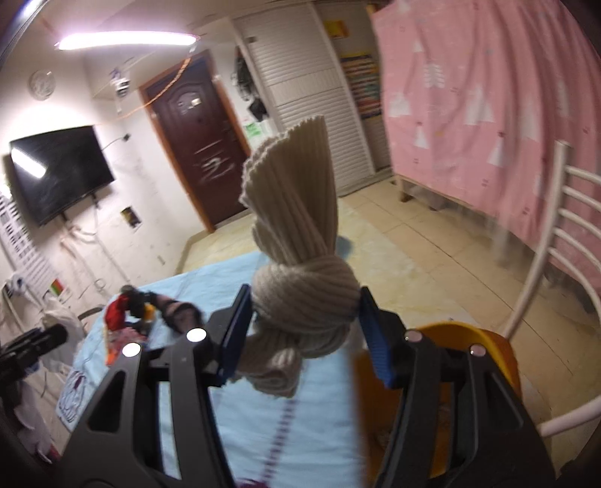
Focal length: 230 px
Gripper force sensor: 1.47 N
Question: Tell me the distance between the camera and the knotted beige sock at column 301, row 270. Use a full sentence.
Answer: From where the picture was taken, the knotted beige sock at column 301, row 270 is about 10.0 centimetres away.

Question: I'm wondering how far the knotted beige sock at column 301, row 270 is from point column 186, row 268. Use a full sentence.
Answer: Going straight from point column 186, row 268 to the knotted beige sock at column 301, row 270 covers 240.5 centimetres.

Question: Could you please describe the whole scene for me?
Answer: A two-jawed black and blue gripper is holding a knotted, ribbed beige knit item above a surface covered in light blue cloth. The room around it has a tiled floor, a dark reddish-brown door, a wall-mounted television and a pink curtain with pale tree shapes. A lit tube light hangs near the ceiling.

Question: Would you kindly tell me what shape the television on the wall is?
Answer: The television is a flat rectangle.

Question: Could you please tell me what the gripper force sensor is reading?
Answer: 1.47 N

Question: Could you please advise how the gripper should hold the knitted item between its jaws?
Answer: Gently but firmly, around the knot

